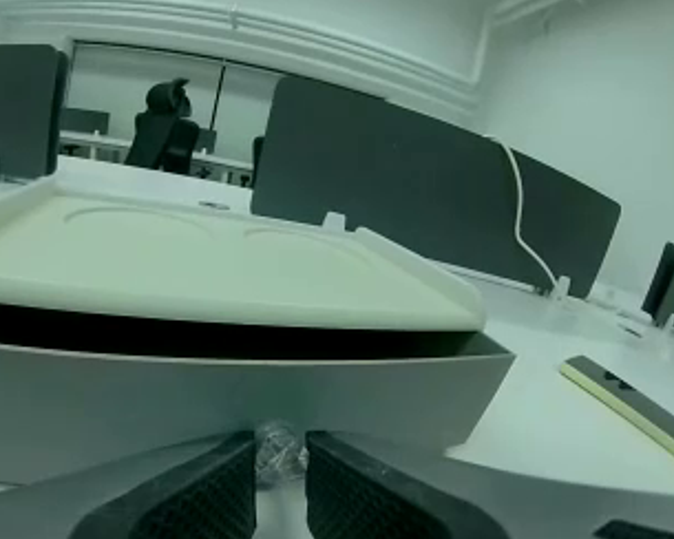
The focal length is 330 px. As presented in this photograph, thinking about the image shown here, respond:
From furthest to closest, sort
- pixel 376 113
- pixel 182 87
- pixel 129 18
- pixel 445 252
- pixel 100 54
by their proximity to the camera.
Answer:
pixel 100 54 → pixel 129 18 → pixel 182 87 → pixel 445 252 → pixel 376 113

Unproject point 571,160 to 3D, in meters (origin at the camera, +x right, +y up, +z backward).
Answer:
(1.904, 0.865, -2.426)

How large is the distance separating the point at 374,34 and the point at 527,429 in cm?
383.6

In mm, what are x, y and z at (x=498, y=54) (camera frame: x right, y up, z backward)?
(1869, 2376, -3280)

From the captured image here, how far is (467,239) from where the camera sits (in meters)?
0.62

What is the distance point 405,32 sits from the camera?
3.12m

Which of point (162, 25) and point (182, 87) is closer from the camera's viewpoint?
point (182, 87)

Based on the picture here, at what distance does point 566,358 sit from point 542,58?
357.2cm

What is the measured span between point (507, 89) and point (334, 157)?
3608 mm

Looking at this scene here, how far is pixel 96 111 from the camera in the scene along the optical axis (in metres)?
2.69

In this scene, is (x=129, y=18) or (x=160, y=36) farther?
(x=160, y=36)

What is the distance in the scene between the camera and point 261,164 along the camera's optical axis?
504 mm

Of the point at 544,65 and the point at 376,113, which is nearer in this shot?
the point at 376,113

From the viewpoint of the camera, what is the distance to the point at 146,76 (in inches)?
115.28

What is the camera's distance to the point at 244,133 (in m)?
3.39

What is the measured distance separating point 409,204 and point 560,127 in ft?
9.41

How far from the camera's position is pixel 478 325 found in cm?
16.8

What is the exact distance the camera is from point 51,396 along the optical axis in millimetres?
74

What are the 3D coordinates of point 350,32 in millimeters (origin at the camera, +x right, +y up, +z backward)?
(206, 2422, -3027)

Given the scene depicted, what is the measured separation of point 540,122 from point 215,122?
3209 mm

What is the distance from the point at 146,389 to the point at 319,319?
65 millimetres

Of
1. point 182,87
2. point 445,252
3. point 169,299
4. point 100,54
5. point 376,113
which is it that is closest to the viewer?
point 169,299

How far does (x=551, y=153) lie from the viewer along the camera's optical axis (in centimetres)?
262.2
